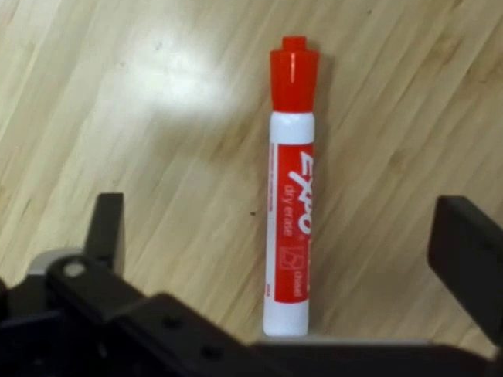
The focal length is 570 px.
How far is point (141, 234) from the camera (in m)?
0.243
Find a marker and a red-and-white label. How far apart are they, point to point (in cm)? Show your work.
Marker: pixel (293, 60), depth ≈ 20.5 cm
Red-and-white label: pixel (293, 174), depth ≈ 21.3 cm
Difference across the image ≈ 4.2 cm
Depth difference = 21.3 - 20.5 = 0.8 cm
Distance = sqrt(difference across the image^2 + depth difference^2) = sqrt(4.2^2 + 0.8^2) = 4.3 cm
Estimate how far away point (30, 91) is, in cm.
23.7
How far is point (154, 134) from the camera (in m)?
0.234
